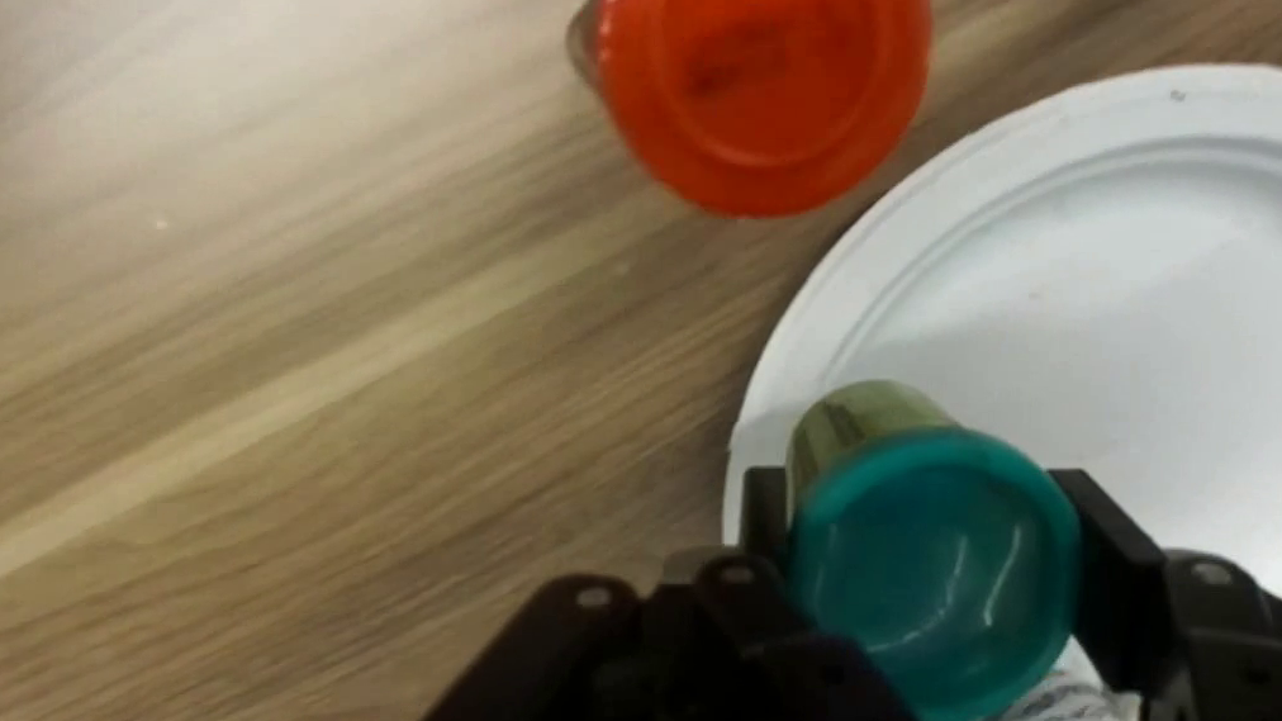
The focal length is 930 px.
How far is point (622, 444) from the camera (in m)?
0.251
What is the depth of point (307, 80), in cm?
21.3
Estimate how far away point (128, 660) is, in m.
0.257
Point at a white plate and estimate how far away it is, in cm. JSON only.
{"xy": [1181, 279], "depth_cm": 24.9}
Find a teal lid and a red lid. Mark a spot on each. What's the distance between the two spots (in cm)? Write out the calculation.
Teal lid: at (932, 573), depth: about 15.7 cm
Red lid: at (764, 28), depth: about 11.8 cm
Gap in the image plane: about 8.2 cm
Depth gap = 15.7 - 11.8 = 3.9 cm
Total distance = sqrt(gap in the image plane^2 + depth gap^2) = sqrt(8.2^2 + 3.9^2) = 9.1 cm
